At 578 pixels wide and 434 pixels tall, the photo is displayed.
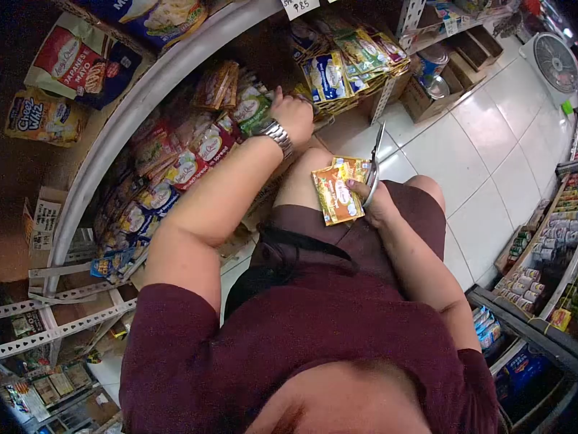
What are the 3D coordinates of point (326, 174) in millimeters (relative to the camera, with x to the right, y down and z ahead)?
(71, -80, 410)

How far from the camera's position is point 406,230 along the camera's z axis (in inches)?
14.36

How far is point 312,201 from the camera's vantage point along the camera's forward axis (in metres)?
0.444

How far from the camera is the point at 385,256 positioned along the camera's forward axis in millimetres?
382

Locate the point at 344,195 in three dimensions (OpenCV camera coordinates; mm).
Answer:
(104, -40, 404)

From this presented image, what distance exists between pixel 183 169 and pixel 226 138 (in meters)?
0.112

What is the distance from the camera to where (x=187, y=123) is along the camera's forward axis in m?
0.386

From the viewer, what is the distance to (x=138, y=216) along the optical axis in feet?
1.538

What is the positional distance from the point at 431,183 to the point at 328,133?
59.2 centimetres

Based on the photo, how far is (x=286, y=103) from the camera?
1.153 feet

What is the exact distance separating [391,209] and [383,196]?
1.14 inches

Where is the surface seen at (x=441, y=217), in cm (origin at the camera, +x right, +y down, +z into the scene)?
(34.2, 0.3, 41.2)

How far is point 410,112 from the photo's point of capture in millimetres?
820

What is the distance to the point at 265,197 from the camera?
0.495 meters

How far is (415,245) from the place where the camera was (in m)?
0.346
